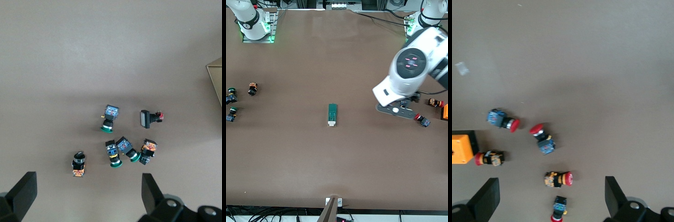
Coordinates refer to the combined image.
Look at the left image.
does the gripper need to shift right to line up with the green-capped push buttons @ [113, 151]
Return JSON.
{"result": true}
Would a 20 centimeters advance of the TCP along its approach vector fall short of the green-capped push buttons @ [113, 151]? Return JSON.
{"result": true}
